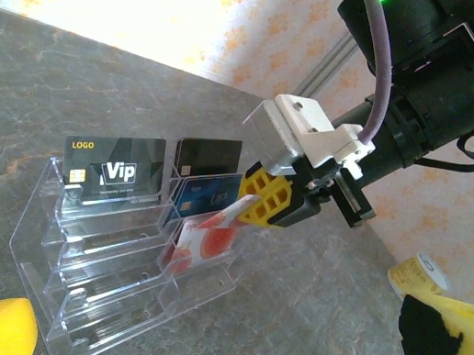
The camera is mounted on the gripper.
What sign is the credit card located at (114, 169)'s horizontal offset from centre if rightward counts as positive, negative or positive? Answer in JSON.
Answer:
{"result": "negative"}
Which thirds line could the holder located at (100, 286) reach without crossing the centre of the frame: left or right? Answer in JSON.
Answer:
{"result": "left"}
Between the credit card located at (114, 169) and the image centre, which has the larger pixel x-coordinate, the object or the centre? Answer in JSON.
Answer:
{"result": "the centre"}
